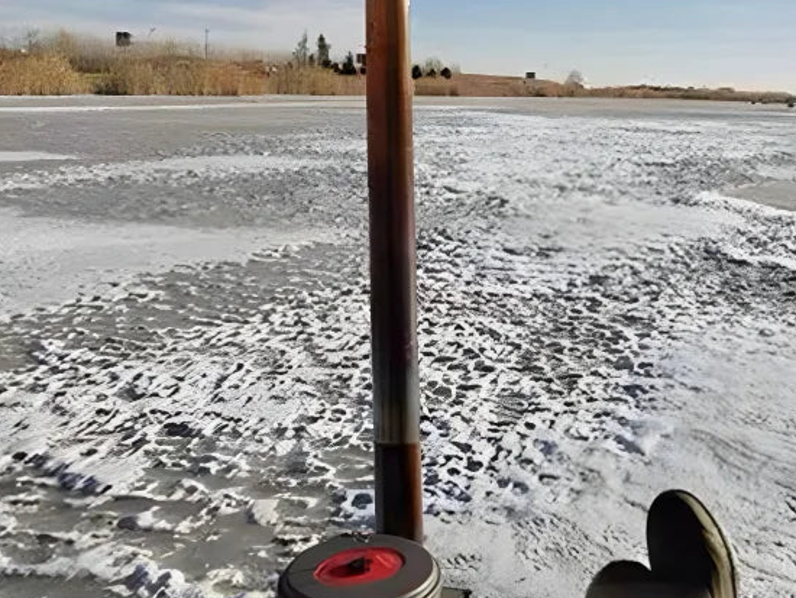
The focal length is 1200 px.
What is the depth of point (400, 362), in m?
1.336
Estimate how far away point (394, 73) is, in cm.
121.2
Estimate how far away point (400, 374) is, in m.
1.340
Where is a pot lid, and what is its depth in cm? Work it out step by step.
Location: (361, 577)
Endpoints: (280, 584), (439, 571)
Apparent size = √((439 − 280)² + (584 − 571)²) = 160 px
True size ≈ 15.6 cm
Depth = focal length × true size / apparent size = 1200 × 15.6 / 160 = 117.0 cm
